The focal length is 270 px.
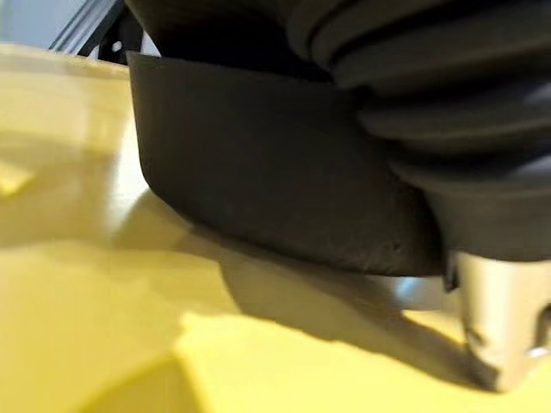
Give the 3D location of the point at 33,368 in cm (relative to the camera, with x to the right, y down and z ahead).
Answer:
(-5.6, 3.3, 6.0)

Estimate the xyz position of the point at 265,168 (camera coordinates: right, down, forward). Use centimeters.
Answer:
(-0.6, -2.0, 10.0)

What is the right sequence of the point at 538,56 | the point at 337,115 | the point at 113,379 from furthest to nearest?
the point at 337,115
the point at 113,379
the point at 538,56

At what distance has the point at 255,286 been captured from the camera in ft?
0.334

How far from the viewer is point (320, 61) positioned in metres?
0.066

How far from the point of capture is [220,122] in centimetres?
9.9

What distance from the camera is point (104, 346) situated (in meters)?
0.069

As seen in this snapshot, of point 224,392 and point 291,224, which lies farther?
point 291,224

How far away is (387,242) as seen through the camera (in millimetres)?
98

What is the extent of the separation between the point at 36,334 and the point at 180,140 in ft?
0.255

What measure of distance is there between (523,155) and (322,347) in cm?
7.1

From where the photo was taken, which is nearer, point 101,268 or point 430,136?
point 430,136

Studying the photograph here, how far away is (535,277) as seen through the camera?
0.207 feet

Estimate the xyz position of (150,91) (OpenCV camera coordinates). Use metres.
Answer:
(-0.053, -0.053, 0.109)

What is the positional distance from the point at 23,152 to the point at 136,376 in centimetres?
15.5

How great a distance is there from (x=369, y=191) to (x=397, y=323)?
51mm

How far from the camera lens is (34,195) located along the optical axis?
117 mm

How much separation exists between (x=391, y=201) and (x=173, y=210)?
0.326 feet

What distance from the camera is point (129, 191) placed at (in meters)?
0.138

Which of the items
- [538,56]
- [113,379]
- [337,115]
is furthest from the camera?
[337,115]

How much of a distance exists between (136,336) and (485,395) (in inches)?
3.95

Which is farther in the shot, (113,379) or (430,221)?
(430,221)

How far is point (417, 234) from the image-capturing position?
0.093m
